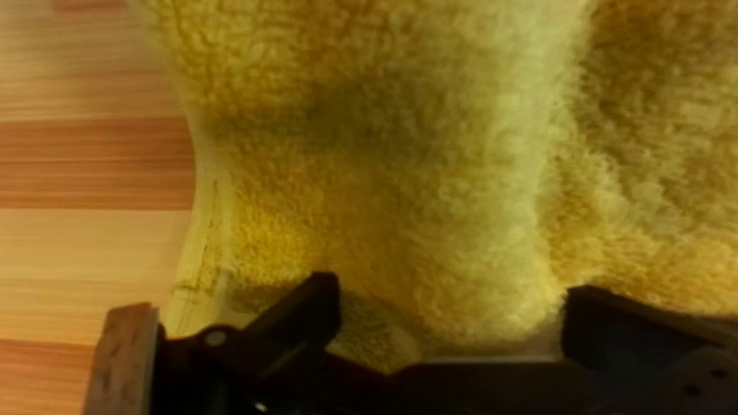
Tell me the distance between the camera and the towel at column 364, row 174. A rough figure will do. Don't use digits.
eleven centimetres
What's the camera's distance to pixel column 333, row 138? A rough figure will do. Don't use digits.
eleven centimetres
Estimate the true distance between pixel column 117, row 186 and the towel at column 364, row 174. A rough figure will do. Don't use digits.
nine centimetres
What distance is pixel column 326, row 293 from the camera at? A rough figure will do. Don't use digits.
twelve centimetres
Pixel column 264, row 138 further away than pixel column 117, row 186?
no
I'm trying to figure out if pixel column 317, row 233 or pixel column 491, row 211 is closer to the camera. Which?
pixel column 491, row 211
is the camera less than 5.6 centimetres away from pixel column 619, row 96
no
